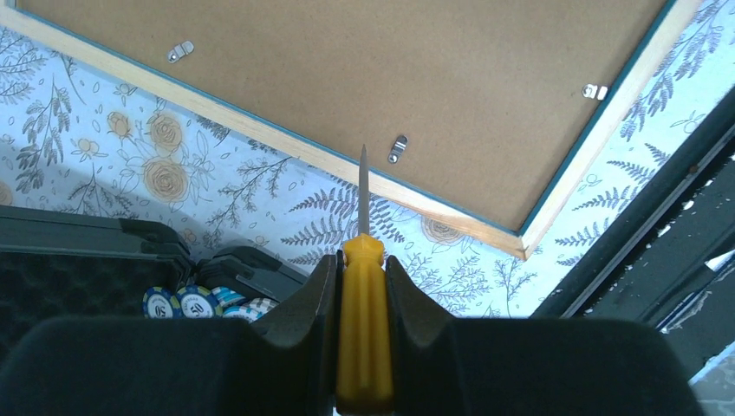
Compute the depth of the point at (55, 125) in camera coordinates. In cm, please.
30cm

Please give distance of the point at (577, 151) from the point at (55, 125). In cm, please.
41cm

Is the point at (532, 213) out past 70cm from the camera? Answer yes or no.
No

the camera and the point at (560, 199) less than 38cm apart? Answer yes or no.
Yes

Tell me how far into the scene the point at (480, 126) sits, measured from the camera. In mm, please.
269mm

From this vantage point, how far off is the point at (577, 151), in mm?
268mm

